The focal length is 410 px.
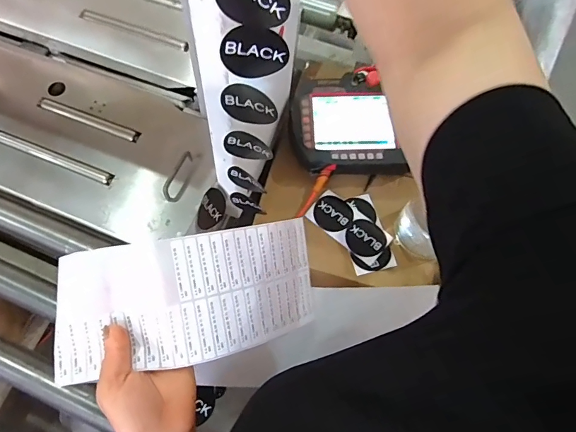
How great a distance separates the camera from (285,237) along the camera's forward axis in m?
0.39

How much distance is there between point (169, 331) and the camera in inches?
12.48

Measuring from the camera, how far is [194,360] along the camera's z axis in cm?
32.1

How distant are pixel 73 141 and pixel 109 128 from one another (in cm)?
7.4

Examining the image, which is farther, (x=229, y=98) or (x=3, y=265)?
(x=3, y=265)

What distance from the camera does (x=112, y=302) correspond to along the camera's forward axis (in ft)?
1.04

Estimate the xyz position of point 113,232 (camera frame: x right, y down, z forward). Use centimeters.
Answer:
(-30.6, 2.8, 67.9)

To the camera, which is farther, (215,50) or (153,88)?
(153,88)

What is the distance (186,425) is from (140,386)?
0.159 feet

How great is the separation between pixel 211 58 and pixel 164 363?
0.35 m

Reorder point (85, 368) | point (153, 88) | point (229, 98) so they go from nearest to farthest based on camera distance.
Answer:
point (85, 368) < point (229, 98) < point (153, 88)

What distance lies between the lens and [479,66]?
0.26 m

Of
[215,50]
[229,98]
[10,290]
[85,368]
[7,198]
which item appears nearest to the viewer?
[85,368]

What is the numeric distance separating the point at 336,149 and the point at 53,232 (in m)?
0.56

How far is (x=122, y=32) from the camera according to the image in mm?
886

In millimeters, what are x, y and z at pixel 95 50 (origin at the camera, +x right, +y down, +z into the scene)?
(-416, -353, 864)

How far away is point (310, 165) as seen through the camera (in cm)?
83.3

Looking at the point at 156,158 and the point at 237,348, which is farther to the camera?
the point at 156,158

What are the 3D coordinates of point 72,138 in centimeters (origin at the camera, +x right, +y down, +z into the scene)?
(-41.6, -14.9, 75.4)

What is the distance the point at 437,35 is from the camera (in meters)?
0.26

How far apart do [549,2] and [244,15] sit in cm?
116.4

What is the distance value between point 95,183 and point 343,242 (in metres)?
0.49

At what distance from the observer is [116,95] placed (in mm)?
802
